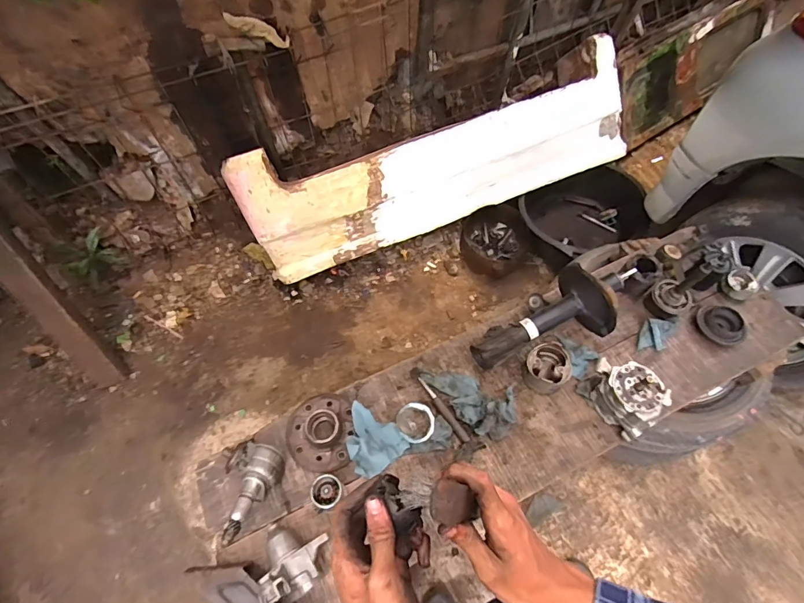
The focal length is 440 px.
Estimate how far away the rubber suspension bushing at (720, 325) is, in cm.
96.1
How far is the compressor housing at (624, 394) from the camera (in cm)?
85.6
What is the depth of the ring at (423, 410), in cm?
86.3
